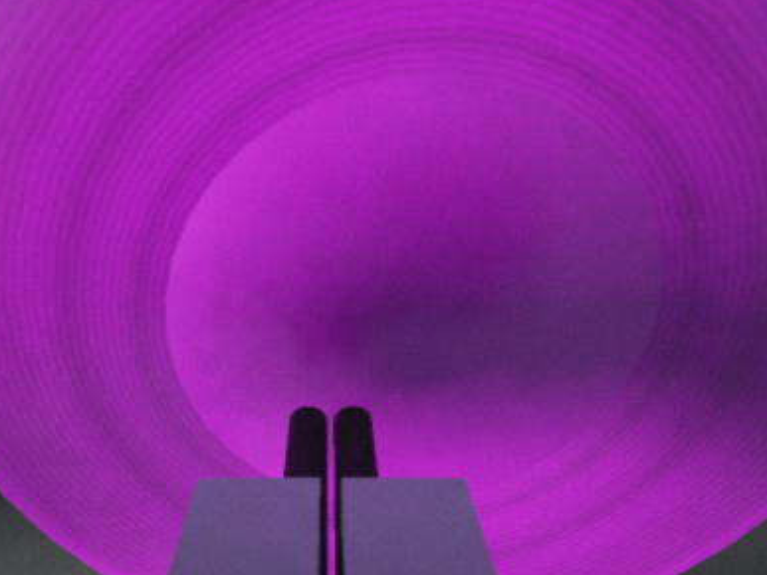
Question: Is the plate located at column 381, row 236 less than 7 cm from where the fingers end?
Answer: yes

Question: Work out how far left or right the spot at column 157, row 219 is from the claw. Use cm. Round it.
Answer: Compared with the fingertips, the spot at column 157, row 219 sits off to the side by 3 cm left.

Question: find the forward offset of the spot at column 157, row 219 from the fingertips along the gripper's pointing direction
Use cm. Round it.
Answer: To be level with the spot at column 157, row 219, the gripper must still advance 1 cm.

